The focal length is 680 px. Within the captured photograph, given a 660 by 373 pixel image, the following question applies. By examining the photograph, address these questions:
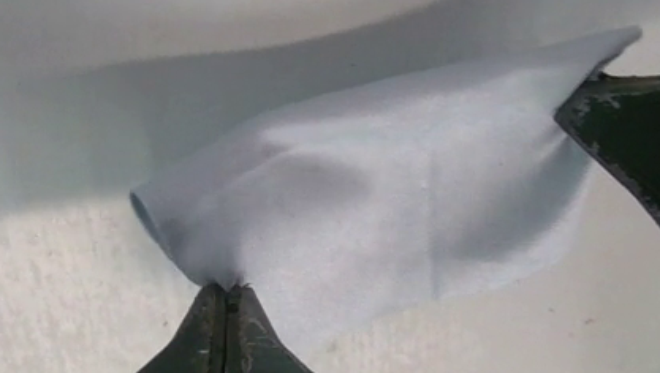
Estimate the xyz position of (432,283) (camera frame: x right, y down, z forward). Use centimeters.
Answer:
(3.0, 2.9, 20.6)

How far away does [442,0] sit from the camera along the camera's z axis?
0.188m

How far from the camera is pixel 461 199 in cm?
19.3

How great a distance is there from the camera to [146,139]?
0.161 meters

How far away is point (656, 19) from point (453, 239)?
100mm

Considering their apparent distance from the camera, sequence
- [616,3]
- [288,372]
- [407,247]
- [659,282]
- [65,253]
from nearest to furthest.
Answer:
[288,372]
[65,253]
[407,247]
[616,3]
[659,282]

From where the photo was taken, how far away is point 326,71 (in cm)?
17.9

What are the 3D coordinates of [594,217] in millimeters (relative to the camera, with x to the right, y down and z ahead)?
(93, 12, 258)

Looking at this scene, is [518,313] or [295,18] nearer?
[295,18]

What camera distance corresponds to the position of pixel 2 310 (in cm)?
15.8

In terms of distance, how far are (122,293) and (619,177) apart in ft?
0.428

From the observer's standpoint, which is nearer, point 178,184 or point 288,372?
point 288,372

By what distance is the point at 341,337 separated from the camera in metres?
0.218

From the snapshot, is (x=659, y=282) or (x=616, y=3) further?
(x=659, y=282)

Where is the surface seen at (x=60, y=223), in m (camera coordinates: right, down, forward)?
(-0.065, 0.009, 0.158)

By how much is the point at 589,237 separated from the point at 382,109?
0.423 ft

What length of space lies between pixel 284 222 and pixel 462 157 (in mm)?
55

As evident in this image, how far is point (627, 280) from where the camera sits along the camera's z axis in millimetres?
286

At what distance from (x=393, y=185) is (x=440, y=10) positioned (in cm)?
4.9

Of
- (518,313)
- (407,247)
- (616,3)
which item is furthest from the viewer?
(518,313)

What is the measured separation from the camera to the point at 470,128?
0.592 ft

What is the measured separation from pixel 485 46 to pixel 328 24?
52mm

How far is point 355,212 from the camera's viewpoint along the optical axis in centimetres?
17.5
